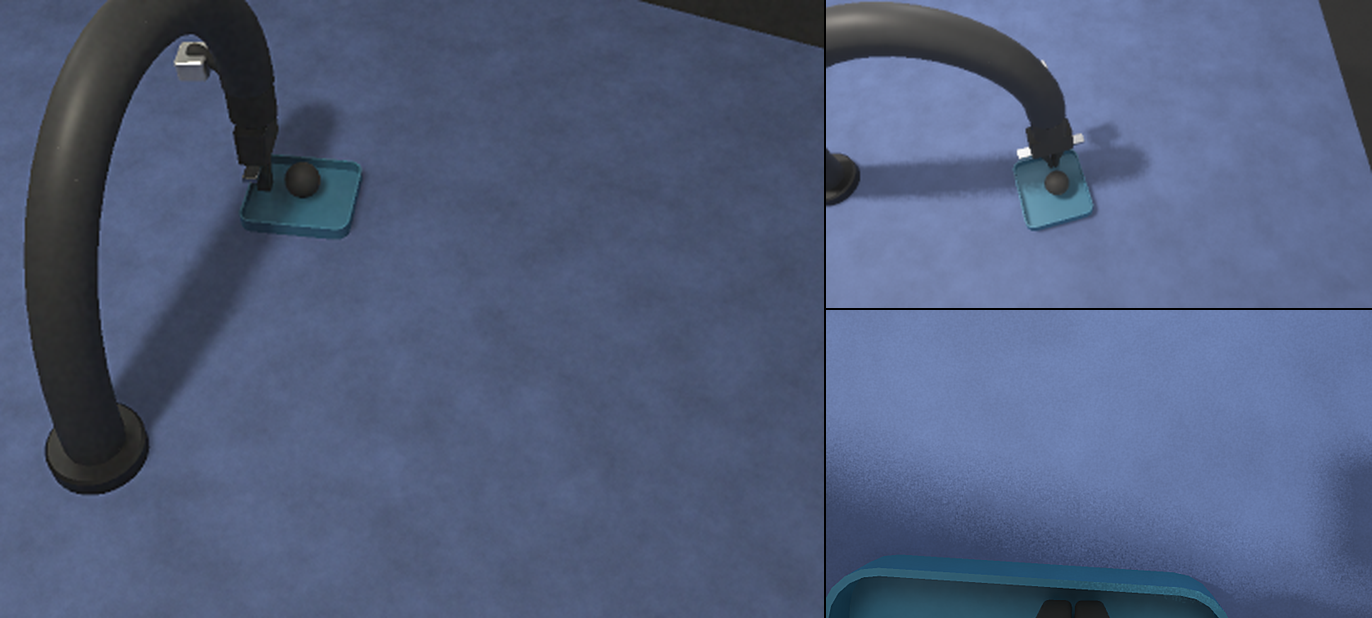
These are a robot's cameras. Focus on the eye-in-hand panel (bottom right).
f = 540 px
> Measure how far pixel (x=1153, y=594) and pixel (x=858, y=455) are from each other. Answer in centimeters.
They're about 9.3cm apart.
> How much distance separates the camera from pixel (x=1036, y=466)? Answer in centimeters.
Roughly 15.5cm.
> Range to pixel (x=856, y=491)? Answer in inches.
It's 6.1in away.
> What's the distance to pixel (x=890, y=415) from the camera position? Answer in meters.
Approximately 0.154m.
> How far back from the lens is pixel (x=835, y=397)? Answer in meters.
I'd estimate 0.154m.
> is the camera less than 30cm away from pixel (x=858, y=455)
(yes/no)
yes
